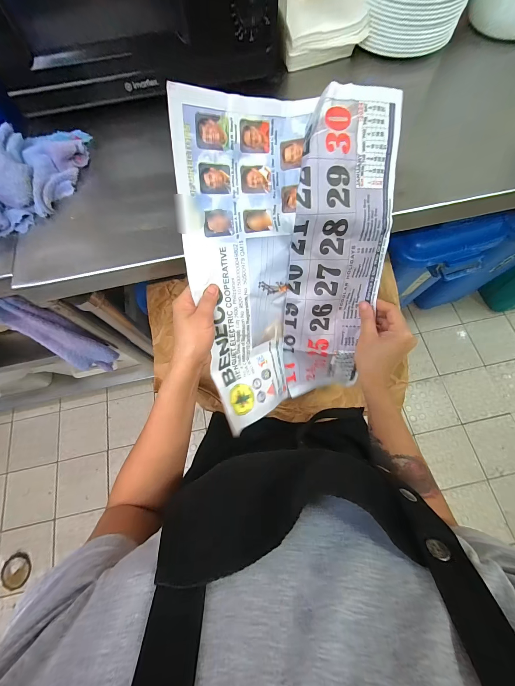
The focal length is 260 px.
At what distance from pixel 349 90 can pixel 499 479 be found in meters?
1.37

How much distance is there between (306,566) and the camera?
177 mm

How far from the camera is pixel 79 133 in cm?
43.1

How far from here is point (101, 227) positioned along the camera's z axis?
54.4 centimetres

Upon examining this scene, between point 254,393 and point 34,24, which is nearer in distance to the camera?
point 254,393

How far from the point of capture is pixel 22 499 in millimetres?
1057

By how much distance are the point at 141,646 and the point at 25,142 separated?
586mm

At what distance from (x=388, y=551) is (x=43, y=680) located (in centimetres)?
21.2

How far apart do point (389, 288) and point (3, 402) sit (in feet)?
5.19

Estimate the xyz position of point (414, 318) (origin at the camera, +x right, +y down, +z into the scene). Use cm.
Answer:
(76.3, -11.7, 126.4)

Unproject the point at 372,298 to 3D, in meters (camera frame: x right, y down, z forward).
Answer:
(0.169, -0.065, 0.382)

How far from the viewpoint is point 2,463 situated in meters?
1.11

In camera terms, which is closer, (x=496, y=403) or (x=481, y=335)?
(x=496, y=403)

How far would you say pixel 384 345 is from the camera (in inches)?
13.97

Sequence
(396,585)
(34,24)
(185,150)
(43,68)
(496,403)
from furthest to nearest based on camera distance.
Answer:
(496,403)
(34,24)
(43,68)
(185,150)
(396,585)

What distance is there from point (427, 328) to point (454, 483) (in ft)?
2.18

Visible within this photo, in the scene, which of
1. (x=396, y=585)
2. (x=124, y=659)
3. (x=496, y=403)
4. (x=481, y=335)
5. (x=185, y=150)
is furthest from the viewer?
(x=481, y=335)

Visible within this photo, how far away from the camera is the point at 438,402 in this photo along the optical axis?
1.13m

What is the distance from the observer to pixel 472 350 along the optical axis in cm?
120.7

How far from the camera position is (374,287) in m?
0.38

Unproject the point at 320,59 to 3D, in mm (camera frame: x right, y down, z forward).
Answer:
(116, -526, 482)

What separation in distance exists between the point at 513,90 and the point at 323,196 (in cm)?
67.1

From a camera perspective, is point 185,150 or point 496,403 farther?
point 496,403
